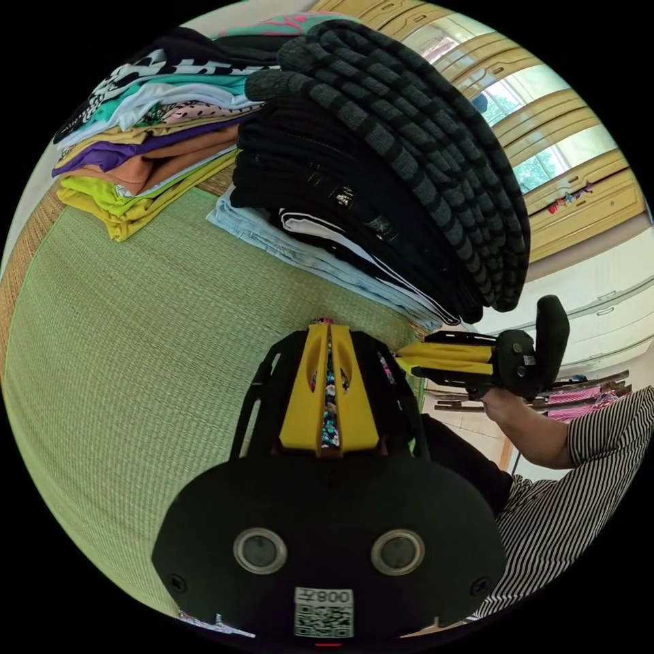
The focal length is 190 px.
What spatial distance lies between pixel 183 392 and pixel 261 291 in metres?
0.17

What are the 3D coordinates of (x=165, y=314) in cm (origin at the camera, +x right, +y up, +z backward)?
(-21.4, 2.3, -18.9)

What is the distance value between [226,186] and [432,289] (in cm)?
41.0

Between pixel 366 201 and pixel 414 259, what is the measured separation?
0.10m

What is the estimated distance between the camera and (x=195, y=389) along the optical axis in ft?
0.63

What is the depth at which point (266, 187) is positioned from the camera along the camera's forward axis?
17.3 cm

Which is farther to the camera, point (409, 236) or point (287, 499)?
point (409, 236)

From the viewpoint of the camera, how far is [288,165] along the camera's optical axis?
156mm

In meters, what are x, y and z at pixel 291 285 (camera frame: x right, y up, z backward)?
(-0.061, 0.071, -0.279)

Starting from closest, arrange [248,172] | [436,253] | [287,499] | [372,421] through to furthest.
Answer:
[287,499] → [372,421] → [248,172] → [436,253]

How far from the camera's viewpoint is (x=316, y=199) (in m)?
0.18

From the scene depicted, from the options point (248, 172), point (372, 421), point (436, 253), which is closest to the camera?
point (372, 421)

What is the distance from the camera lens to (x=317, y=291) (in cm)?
29.7

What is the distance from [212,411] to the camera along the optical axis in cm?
19.6

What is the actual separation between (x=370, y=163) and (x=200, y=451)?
1.235 feet

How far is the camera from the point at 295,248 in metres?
0.27

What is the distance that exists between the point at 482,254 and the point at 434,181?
126mm

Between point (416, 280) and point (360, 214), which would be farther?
point (416, 280)

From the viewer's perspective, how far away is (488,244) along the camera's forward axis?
0.580 ft

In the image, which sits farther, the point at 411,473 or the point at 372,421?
the point at 372,421

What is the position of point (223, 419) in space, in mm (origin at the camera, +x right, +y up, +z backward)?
(-133, -107, -199)

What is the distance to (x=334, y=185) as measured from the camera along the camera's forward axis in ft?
0.55

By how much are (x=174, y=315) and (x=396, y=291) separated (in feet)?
1.11
